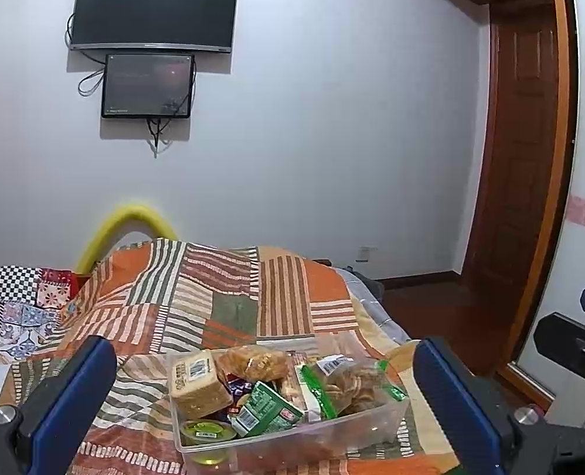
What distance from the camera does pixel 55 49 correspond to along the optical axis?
1181 millimetres

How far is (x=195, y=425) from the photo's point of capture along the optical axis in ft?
1.063

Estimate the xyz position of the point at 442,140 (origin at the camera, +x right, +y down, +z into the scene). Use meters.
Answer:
(0.960, -0.607, 2.089)

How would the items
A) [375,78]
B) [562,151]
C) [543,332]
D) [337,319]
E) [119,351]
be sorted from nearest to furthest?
[543,332]
[119,351]
[337,319]
[562,151]
[375,78]

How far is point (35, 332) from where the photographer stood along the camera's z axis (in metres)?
0.794

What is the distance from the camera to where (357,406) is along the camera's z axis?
14.27 inches

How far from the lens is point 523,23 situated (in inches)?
64.28

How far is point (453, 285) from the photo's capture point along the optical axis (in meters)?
2.358

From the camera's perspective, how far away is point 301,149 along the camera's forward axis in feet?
5.804

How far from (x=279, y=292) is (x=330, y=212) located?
1.141 metres

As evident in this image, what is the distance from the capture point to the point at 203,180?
1635 millimetres

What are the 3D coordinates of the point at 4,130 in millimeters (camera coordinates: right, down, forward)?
(-1290, -490, 1191)

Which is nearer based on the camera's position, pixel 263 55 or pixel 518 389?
pixel 518 389

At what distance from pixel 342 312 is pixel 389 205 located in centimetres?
139.6

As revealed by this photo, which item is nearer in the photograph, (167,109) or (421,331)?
(167,109)

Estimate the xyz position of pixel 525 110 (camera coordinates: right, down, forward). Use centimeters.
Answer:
(144.0, -76.2, 177.1)

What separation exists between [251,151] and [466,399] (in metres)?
1.677

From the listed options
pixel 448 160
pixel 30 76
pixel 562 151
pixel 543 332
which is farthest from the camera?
pixel 448 160

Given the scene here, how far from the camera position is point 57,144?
1.320 metres

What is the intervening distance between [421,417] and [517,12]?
2469 millimetres

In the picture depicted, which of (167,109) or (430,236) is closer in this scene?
(167,109)

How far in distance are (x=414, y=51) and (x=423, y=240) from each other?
47.30 inches

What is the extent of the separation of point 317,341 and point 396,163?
1.726 m
